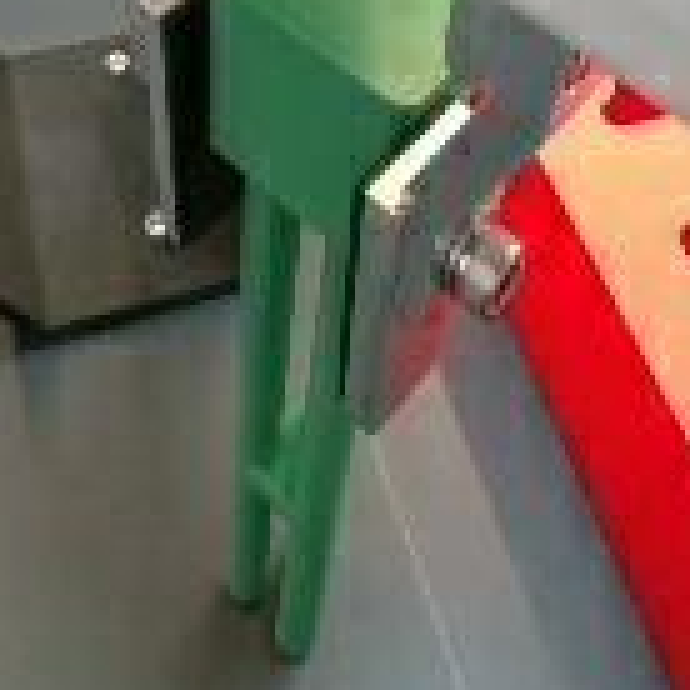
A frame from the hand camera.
<question>Estimate depth: point (302, 147).</question>
<answer>0.136 m</answer>
<question>Distance of point (252, 42) relative to point (672, 97)?</question>
<answer>0.080 m</answer>
<question>Point (82, 117) farther than point (617, 267) by?</question>
<answer>0.067 m</answer>
<question>Is the distance from the camera to point (672, 97) smaller than the distance from the camera to point (332, 607)?</question>
<answer>Yep</answer>
<question>Which lies at the greater depth: point (252, 42) or point (42, 357)?</question>
<answer>Point (42, 357)</answer>
<question>Between point (617, 267) and point (42, 357), what's the distance?</question>
<answer>0.190 m</answer>
